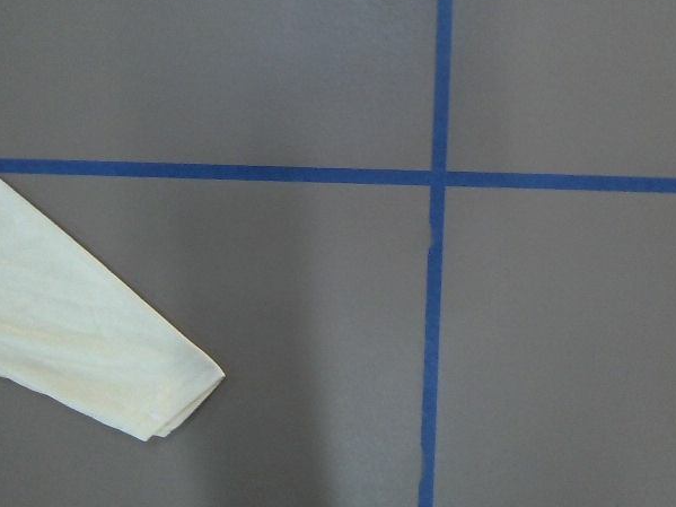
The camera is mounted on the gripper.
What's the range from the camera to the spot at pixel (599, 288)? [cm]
34.3 centimeters
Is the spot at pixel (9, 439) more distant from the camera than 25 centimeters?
yes
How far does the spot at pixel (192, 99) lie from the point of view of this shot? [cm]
35.0 centimeters
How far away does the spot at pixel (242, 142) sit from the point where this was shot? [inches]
13.8 inches
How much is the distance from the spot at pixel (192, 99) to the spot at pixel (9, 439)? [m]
0.269 meters
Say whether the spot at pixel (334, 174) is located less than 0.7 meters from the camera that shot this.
yes
